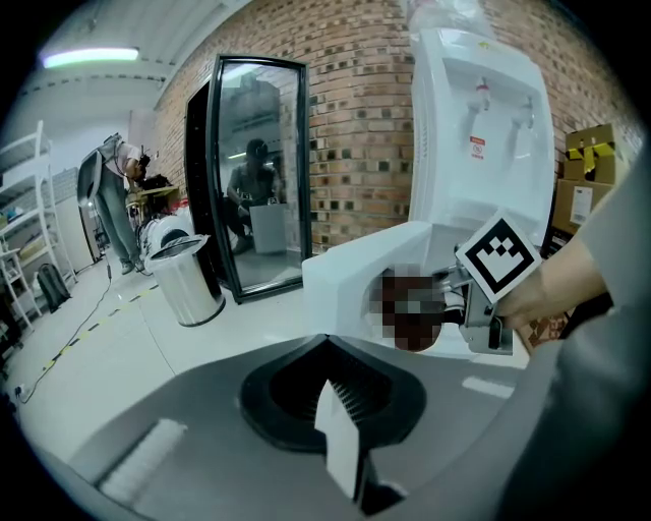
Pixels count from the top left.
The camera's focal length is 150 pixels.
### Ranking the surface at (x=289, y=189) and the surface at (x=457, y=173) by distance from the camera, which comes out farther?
The surface at (x=289, y=189).

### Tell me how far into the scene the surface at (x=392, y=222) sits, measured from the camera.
About 25.8 inches.

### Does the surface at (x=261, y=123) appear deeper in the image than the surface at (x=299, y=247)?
No.

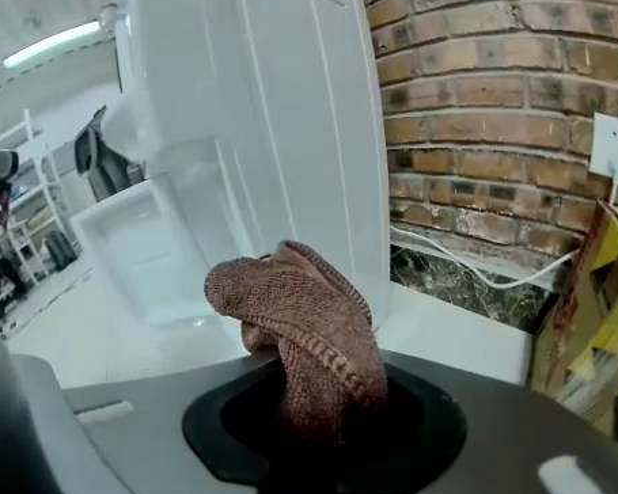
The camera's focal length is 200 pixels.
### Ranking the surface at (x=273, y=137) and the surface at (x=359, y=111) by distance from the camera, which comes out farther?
The surface at (x=359, y=111).

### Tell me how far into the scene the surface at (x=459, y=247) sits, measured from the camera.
About 14.4 inches.

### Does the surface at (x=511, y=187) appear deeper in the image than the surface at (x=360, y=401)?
Yes.

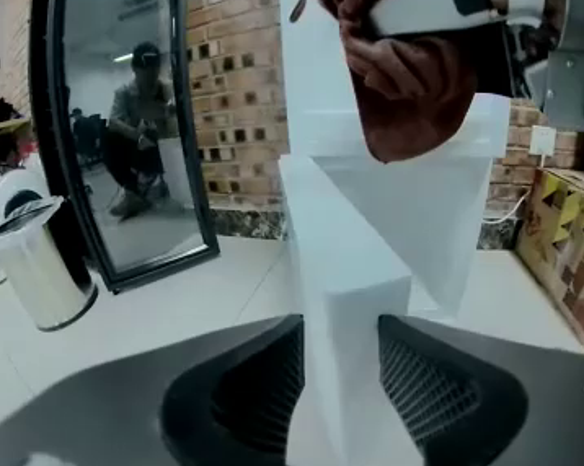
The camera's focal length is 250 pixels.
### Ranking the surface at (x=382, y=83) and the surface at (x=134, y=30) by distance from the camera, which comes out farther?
The surface at (x=134, y=30).

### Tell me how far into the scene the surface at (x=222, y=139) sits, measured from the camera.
About 32.5 inches.

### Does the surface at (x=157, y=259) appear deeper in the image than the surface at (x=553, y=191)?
Yes.

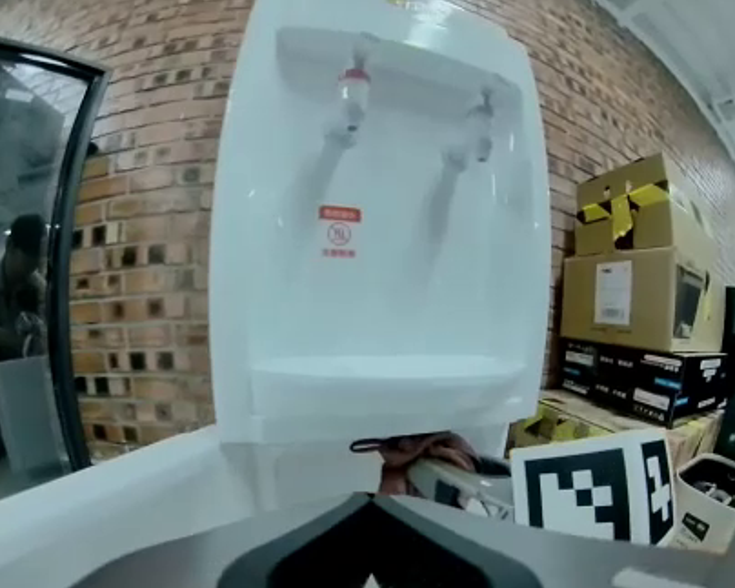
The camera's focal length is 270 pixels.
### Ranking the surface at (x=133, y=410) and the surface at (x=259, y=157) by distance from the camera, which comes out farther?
The surface at (x=133, y=410).

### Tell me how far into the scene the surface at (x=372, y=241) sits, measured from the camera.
About 9.2 inches.

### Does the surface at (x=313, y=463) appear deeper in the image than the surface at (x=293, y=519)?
Yes.

